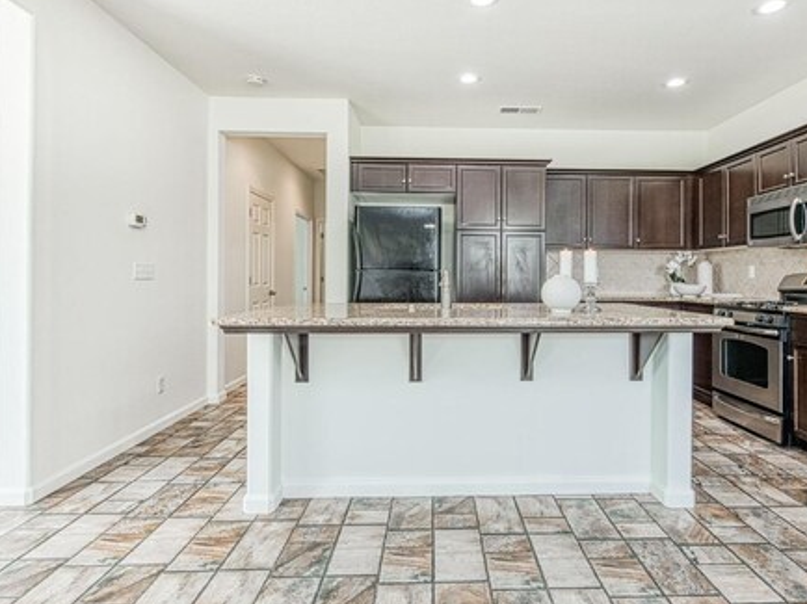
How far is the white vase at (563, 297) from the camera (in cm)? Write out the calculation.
Endpoints: (561, 273), (561, 316)
Real size ≈ 21.0 cm
Size in the image = 316 − 273 = 43 px
Focal length ≈ 550 px
Depth = focal length × real size ÷ size in the image = 550 × 21.0 ÷ 43 = 268.6 cm
